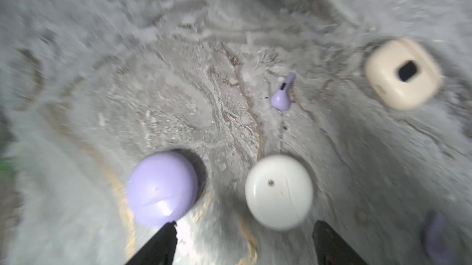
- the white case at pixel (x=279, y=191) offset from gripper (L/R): right by 2.7 centimeters
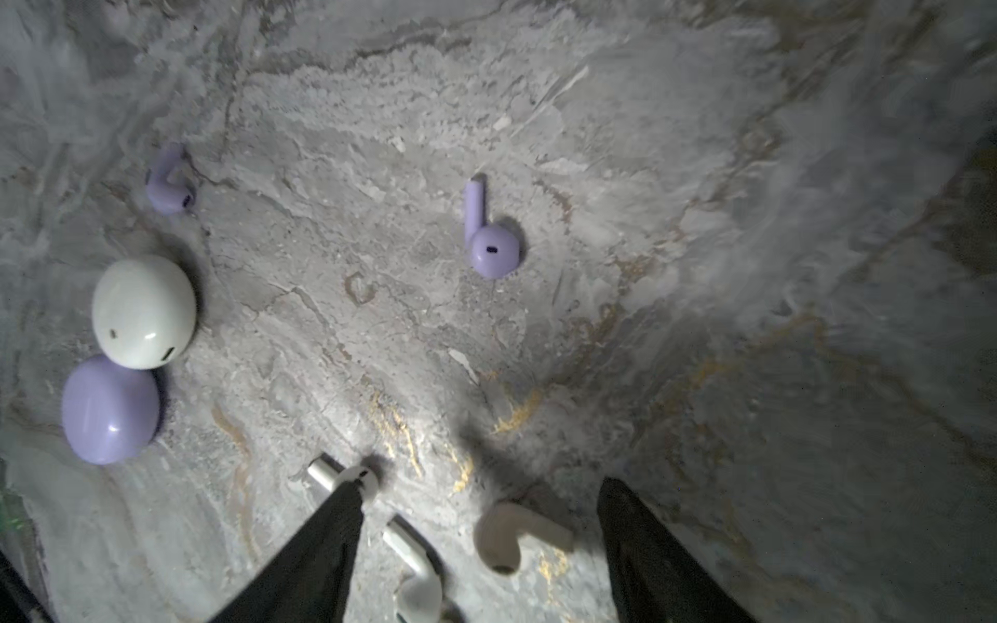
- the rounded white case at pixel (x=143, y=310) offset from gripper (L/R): left by 14.5 centimeters
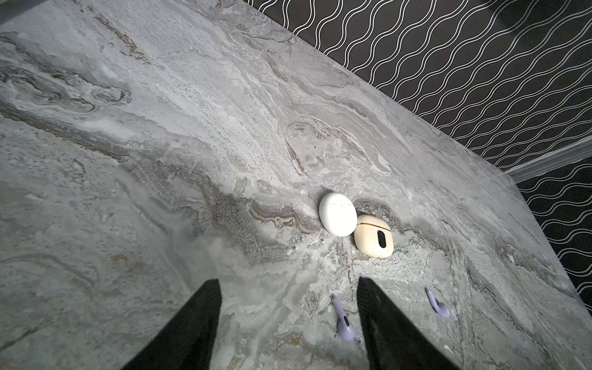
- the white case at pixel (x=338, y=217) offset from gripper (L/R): right by 5.6 centimeters
